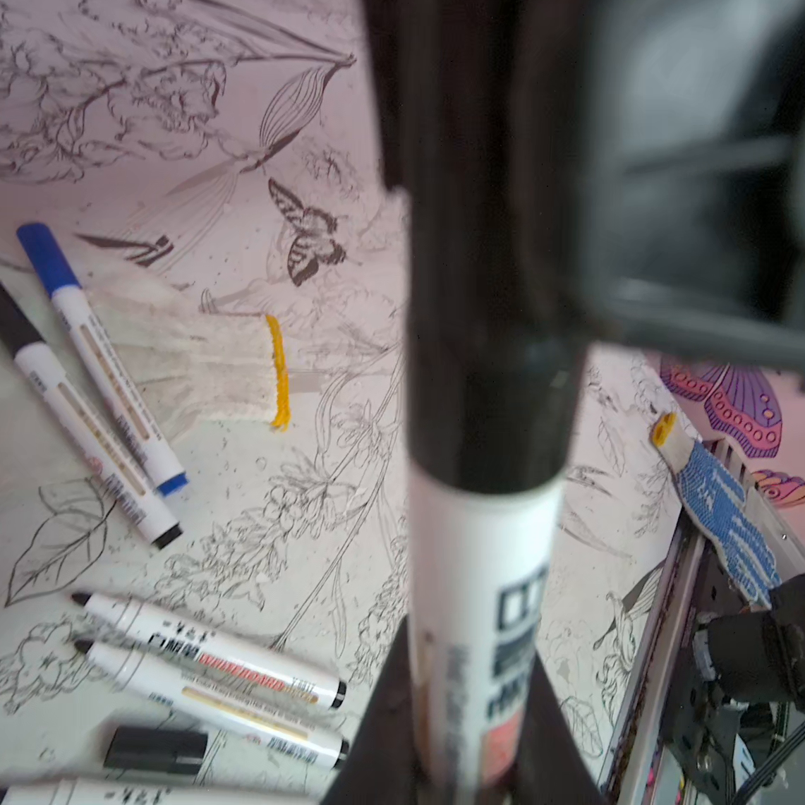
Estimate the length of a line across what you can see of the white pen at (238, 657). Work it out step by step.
Real size ~ 12.6 cm
Edge pixels: (71, 596), (344, 696)
Apparent size = sqrt((344 - 71)**2 + (696 - 596)**2) = 291 px
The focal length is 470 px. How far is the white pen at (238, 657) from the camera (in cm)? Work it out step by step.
Distance from the camera = focal length * real size / apparent size = 470 * 12.6 / 291 = 20.4 cm
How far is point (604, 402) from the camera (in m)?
0.52
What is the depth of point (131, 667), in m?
0.19
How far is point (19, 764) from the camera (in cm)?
17.3
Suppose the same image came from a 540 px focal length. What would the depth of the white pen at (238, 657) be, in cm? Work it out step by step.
Distance from the camera = focal length * real size / apparent size = 540 * 12.6 / 291 = 23.4 cm
